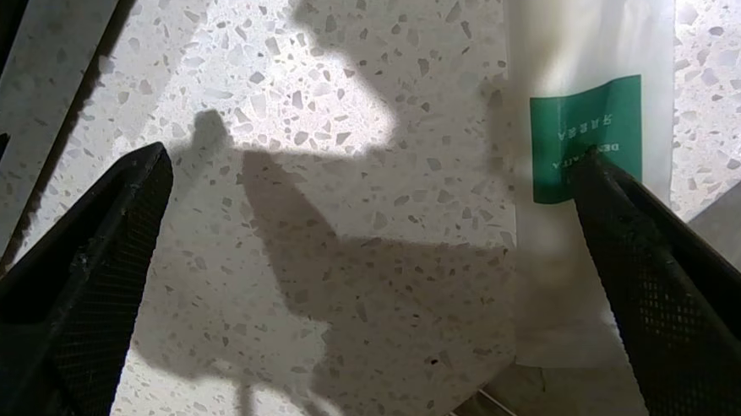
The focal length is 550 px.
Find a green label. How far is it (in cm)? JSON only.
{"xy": [587, 119], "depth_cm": 13.2}
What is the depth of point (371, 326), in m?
0.180
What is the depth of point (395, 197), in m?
0.160
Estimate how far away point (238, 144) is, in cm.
16.3
